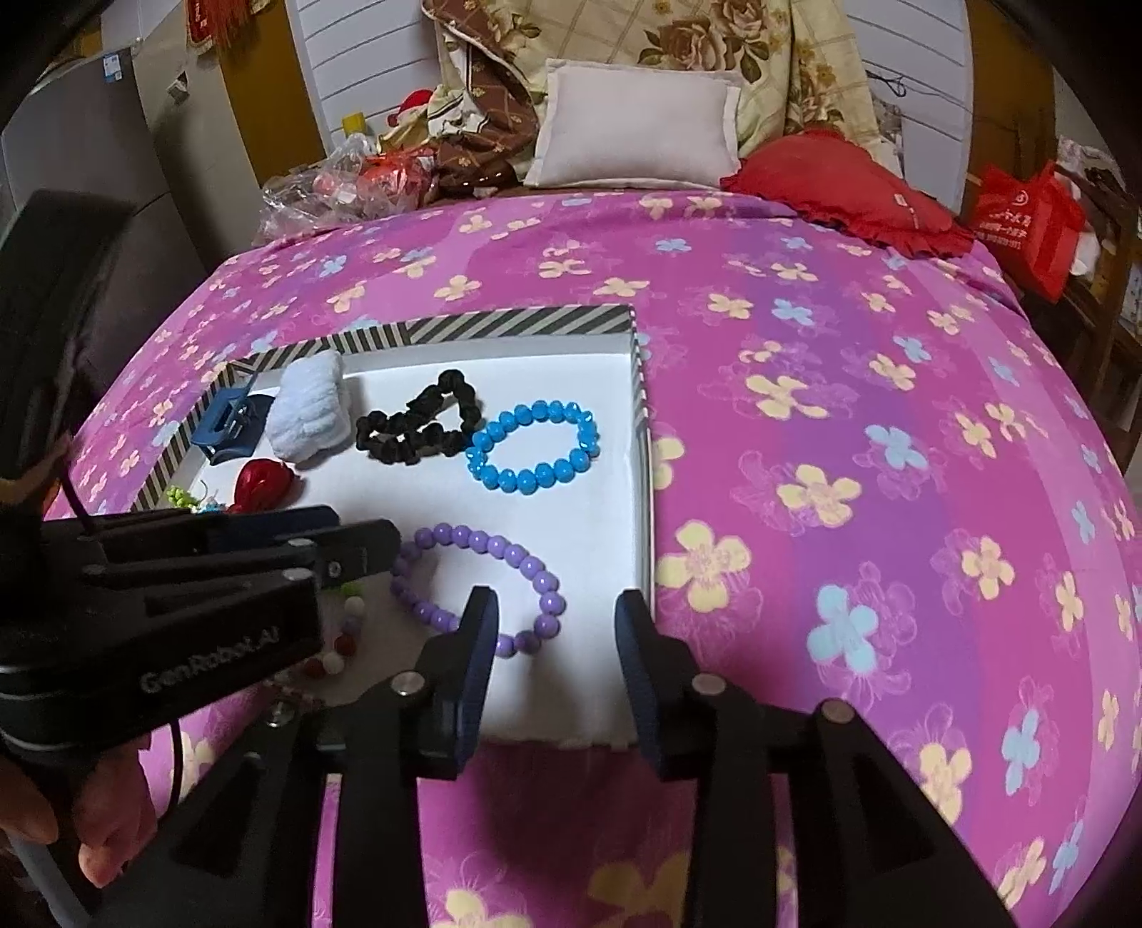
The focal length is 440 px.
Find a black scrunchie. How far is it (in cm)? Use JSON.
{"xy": [402, 436], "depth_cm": 23.8}
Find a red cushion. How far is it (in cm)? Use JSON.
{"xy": [814, 172], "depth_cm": 42.7}
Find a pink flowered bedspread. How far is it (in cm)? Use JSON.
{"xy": [893, 510], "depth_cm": 17.0}
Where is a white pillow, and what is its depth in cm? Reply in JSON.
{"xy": [616, 123], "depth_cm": 60.3}
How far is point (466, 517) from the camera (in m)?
0.20
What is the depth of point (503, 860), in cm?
11.0
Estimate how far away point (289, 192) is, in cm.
66.2
